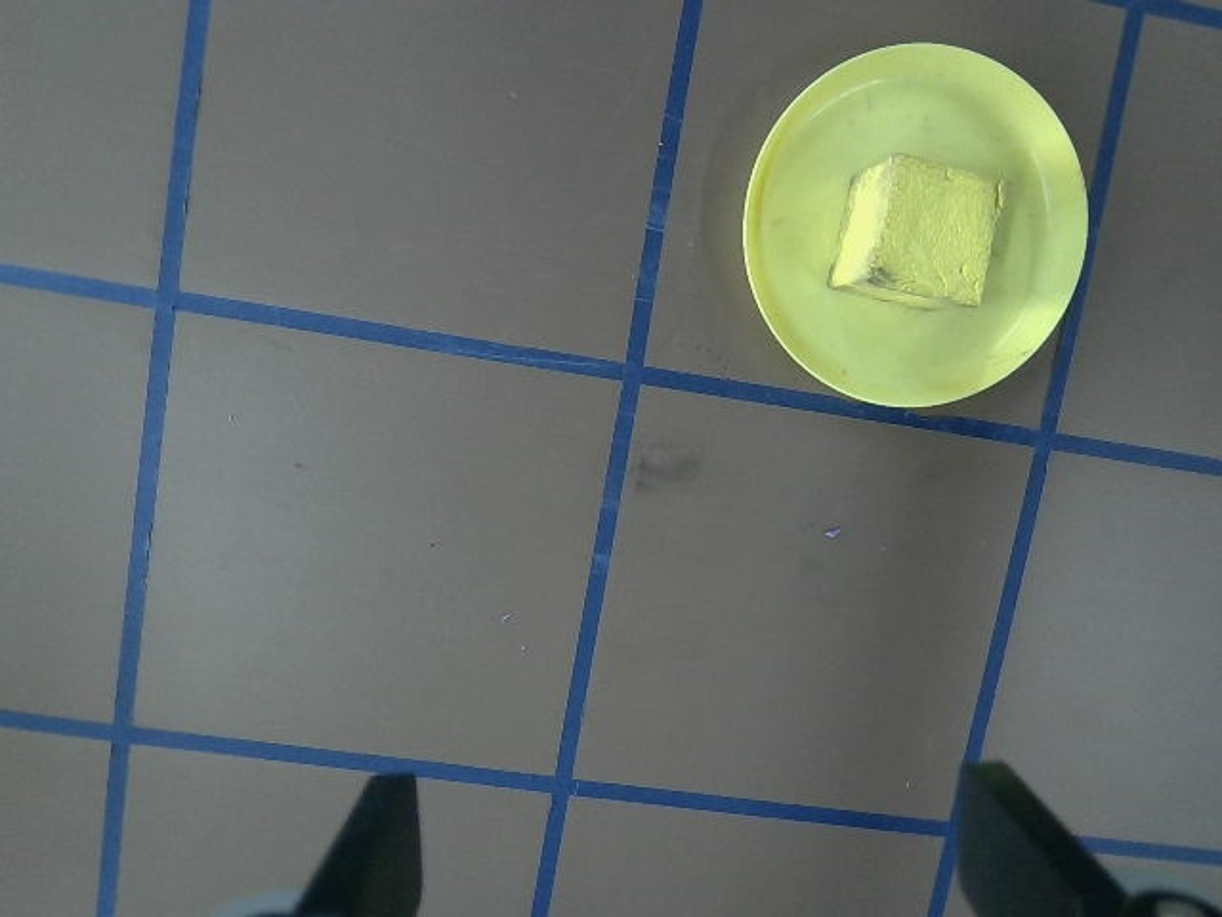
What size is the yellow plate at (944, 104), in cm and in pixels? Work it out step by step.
Real size ≈ 18.6 cm
Edges: (915, 44), (915, 405)
Size in pixels = 405 - 44 = 361 px
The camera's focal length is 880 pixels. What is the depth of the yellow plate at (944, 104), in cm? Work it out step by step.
Distance = focal length * real size / size in pixels = 880 * 18.6 / 361 = 45.3 cm
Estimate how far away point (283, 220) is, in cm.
45.6
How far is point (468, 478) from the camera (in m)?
0.48
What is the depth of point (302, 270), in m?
0.46
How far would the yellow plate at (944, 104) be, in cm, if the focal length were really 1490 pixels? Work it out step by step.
Distance = focal length * real size / size in pixels = 1490 * 18.6 / 361 = 76.8 cm
